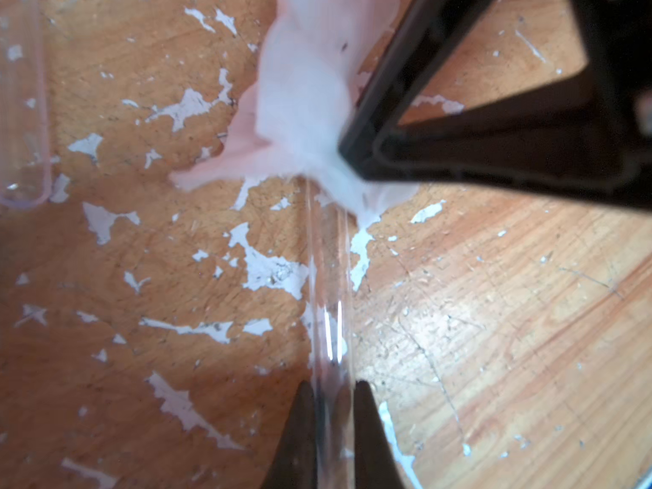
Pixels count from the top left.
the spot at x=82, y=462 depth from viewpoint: 8.9 cm.
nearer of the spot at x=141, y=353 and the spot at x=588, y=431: The spot at x=141, y=353.
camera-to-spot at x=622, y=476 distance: 11.9 cm.
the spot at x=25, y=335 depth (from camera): 8.9 cm.
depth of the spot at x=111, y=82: 9.7 cm.
